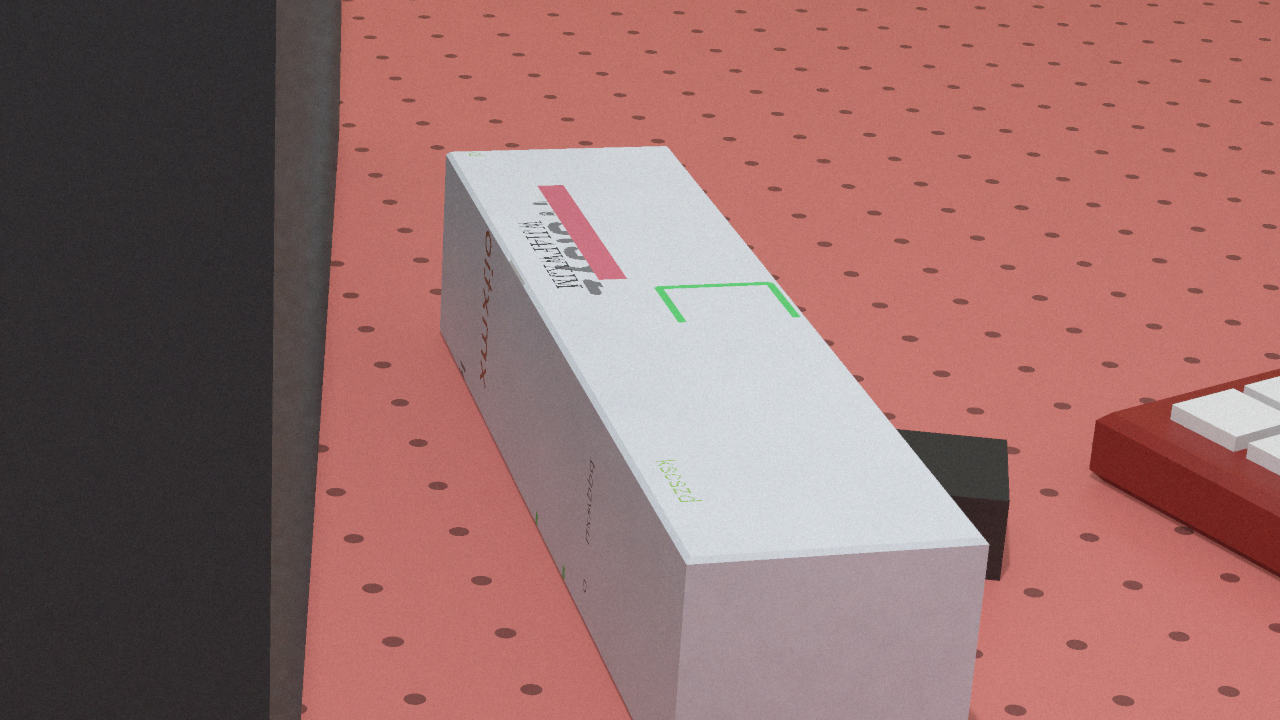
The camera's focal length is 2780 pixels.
Query: What distance separates the surface at <1183, 48> from the camera (cm)? Answer in JSON.
Result: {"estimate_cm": 79.4}
Query: Estimate the distance from the camera to the box located at <700, 451>. Measure in cm. Answer in JSON.
Result: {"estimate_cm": 42.8}
Query: What depth does the camera see the surface at <142, 715> at (cm)? Answer in JSON.
Result: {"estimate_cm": 28.3}
Query: How far from the camera would you say the surface at <625, 438> is (cm)? Answer in JSON.
Result: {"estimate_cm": 43.0}
Query: Who's farther from the camera here, the surface at <745, 216> or the surface at <82, 332>? Answer in JSON.
Result: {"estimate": "surface at <745, 216>"}
Query: Find the distance between the surface at <216, 138> and the camera. Measure in cm. Answer in JSON.
Result: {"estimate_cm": 25.9}
Query: the surface at <704, 625> further than 60 centimeters from cam
Answer in JSON.
Result: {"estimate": false}
